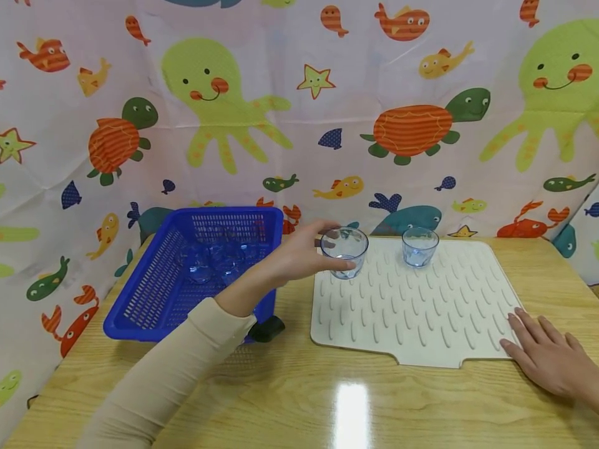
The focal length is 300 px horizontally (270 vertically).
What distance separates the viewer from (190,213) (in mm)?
726

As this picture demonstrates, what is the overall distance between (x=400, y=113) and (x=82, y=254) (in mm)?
646

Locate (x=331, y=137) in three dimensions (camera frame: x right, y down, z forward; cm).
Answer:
(6.3, -18.7, 58.7)

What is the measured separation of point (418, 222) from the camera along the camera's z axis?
2.369ft

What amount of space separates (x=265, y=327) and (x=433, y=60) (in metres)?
0.52

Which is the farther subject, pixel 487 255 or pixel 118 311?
pixel 487 255

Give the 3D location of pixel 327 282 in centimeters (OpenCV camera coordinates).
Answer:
(6.0, 13.6, 64.0)

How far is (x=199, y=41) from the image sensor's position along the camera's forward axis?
1.620 ft

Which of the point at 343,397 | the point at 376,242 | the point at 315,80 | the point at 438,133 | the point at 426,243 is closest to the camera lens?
the point at 343,397

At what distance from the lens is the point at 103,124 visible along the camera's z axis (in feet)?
1.87

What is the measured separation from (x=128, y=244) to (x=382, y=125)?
0.63 metres

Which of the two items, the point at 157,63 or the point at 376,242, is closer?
the point at 157,63

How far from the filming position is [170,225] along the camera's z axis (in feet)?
2.25

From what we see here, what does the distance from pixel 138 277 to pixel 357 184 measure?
484 mm

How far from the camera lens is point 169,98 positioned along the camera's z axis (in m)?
0.56

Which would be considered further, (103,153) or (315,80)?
(103,153)

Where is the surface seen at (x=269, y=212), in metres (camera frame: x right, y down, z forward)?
(-0.070, -0.030, 0.705)

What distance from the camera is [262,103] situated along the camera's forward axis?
0.56m

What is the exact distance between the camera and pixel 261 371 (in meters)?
0.51

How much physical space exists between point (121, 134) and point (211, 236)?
0.30 meters

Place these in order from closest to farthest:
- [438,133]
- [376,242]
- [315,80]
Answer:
[315,80] < [438,133] < [376,242]

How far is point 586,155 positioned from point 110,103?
896 mm

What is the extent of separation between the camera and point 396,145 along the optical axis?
23.09 inches
